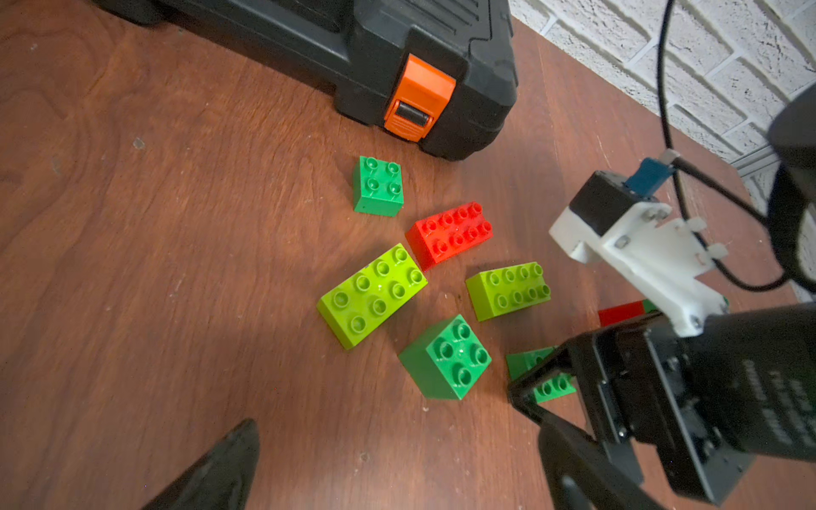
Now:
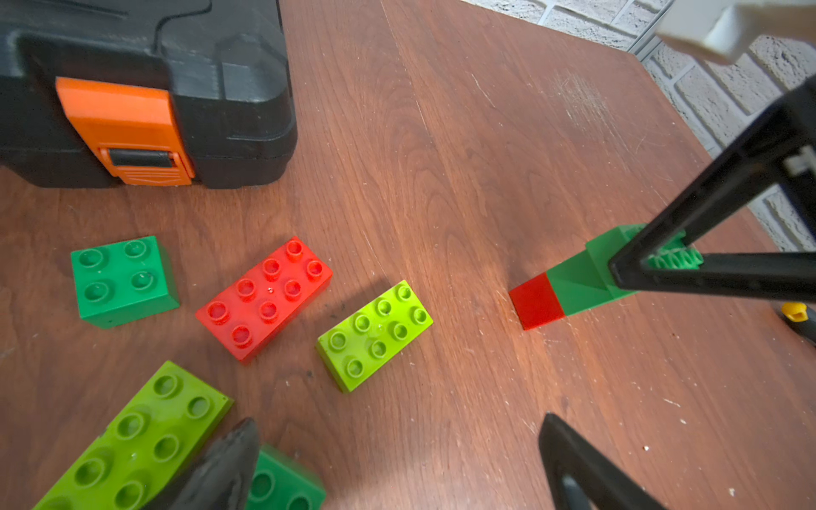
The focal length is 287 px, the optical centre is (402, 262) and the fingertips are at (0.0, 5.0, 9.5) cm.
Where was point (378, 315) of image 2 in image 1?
[519, 276]
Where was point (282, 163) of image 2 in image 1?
[475, 150]
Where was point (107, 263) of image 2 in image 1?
[376, 170]
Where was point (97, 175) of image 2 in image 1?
[377, 115]
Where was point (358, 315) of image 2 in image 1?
[507, 270]
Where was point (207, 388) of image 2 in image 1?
[418, 269]
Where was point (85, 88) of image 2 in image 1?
[420, 64]
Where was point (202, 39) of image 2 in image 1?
[488, 56]
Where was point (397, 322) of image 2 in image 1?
[531, 286]
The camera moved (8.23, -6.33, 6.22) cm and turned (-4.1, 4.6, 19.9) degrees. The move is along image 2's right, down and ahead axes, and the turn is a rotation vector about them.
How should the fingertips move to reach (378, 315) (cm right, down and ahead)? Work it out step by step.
Match in image 1: (519, 276)
Lens distortion: small
Without the rotation = (519, 276) rotated by (4.1, -4.6, -19.9) degrees = (488, 220)
Parallax in x = 488 - 378 = 110 px
Pixels from centre = 488 - 402 = 86 px
Depth = (focal length * move right - pixels from centre * move ahead) / parallax = (287 * 8.23 - 86 * 6.22) / 110 = (2362.01 - 534.92) / 110 = 1827.09 / 110 = 16.6 cm
Right of the camera = (x - centre x) * depth / focal length = (378 - 402) * 16.6 / 287 = -1.4 cm
Down from the camera = (y - centre y) * depth / focal length = (315 - 262) * 16.6 / 287 = 3.1 cm
From the fingertips = (right, down, depth) - fingertips = (-1.4, 3.1, 16.6) - (0.0, 5.0, 9.5) = (-1.4, -1.9, 7.1) cm
Between the fingers? no
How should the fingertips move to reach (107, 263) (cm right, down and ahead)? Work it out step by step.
Match in image 1: (376, 170)
Lens distortion: small
Without the rotation = (376, 170) rotated by (4.1, -4.6, -19.9) degrees = (317, 165)
Parallax in x = 317 - 107 = 210 px
Pixels from centre = 317 - 402 = -85 px
Depth = (focal length * move right - pixels from centre * move ahead) / parallax = (287 * 8.23 - (-85) * 6.22) / 210 = (2362.01 - (-528.7)) / 210 = 2890.71 / 210 = 13.8 cm
Right of the camera = (x - centre x) * depth / focal length = (107 - 402) * 13.8 / 287 = -14.2 cm
Down from the camera = (y - centre y) * depth / focal length = (263 - 262) * 13.8 / 287 = 0.0 cm
From the fingertips = (right, down, depth) - fingertips = (-14.2, 0.0, 13.8) - (0.0, 5.0, 9.5) = (-14.2, -5.0, 4.3) cm
Between the fingers? no
